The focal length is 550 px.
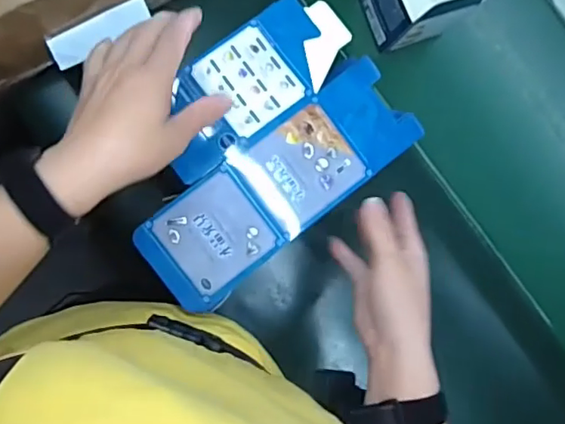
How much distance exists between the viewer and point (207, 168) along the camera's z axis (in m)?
0.43

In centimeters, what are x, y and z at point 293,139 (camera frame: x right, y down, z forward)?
(0.9, -5.7, 43.8)

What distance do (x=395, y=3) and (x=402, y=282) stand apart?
29.8 cm

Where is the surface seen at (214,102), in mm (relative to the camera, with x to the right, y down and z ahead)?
(-48, -76, 387)

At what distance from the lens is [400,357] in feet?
1.31

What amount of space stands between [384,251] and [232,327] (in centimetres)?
14.3

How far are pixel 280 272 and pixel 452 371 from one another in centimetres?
23.7

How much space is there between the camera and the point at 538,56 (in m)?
0.69

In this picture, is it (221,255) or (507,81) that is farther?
(507,81)

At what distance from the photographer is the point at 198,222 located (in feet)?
1.42

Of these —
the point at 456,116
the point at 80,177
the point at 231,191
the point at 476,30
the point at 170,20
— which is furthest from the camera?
the point at 456,116

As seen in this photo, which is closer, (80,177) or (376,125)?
(80,177)

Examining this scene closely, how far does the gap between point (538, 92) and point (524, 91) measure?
17 millimetres

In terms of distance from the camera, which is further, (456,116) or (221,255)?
(456,116)

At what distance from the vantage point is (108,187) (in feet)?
1.15

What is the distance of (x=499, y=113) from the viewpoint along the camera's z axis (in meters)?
0.76

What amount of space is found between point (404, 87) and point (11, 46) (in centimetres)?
50.9

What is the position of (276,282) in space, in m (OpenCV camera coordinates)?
(-0.007, 0.077, 0.605)

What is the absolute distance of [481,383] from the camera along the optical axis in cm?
64.6

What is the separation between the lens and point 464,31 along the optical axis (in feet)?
2.35

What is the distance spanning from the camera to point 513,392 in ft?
2.13

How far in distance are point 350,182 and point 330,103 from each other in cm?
6.5

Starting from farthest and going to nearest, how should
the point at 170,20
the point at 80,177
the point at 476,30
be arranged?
1. the point at 476,30
2. the point at 170,20
3. the point at 80,177
